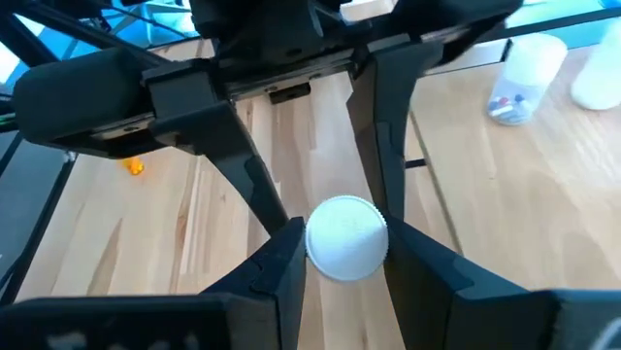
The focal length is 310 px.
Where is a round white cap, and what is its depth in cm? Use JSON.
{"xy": [345, 225], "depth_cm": 9.7}
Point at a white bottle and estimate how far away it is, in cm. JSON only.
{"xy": [596, 87], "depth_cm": 23.3}
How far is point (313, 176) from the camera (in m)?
0.435
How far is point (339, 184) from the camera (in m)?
0.421
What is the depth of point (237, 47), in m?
0.116
